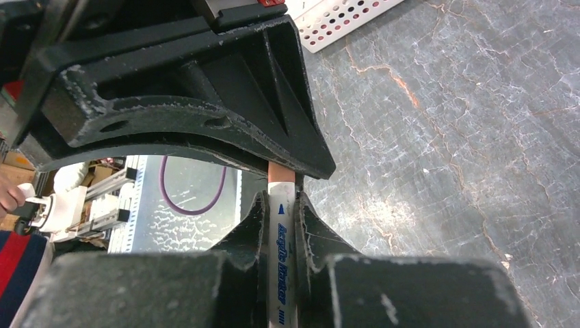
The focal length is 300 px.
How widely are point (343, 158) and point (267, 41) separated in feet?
0.932

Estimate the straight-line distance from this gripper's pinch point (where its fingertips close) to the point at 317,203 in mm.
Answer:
248

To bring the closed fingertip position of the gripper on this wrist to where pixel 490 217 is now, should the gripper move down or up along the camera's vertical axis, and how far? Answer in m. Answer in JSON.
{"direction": "down", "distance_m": 0.032}

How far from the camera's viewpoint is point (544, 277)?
0.237 meters

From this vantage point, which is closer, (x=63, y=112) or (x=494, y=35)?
(x=63, y=112)

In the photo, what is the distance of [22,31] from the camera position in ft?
0.216

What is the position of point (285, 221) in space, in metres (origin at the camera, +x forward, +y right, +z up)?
(0.104, -0.001, -0.020)

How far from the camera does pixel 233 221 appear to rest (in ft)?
1.564

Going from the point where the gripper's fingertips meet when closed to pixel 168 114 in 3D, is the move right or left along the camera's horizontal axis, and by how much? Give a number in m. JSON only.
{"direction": "left", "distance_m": 0.031}

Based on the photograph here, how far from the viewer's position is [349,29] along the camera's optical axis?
0.434m

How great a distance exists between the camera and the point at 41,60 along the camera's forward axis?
0.205 feet

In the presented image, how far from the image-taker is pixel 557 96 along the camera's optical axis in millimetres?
265

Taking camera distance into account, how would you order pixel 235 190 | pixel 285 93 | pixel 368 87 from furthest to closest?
pixel 235 190
pixel 368 87
pixel 285 93

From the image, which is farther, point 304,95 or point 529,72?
point 529,72

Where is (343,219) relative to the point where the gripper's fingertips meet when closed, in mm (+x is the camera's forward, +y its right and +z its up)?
(213, 68, -49)

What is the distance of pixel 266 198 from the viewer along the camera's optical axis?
13.0 cm

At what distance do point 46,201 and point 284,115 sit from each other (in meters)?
0.988

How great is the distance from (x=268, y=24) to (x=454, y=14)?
1.097ft

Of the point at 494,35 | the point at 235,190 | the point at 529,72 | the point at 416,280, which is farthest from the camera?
the point at 235,190

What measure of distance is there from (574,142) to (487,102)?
7.8 cm

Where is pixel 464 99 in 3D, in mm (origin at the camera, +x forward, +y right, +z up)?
(315, 189, 70)

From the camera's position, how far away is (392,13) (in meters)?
0.407

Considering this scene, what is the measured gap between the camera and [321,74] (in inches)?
17.97

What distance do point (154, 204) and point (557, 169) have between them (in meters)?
0.664

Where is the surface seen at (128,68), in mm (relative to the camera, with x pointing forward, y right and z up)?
(70, -38, 23)

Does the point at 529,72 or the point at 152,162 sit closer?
the point at 529,72

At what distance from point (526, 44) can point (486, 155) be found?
12.0 cm
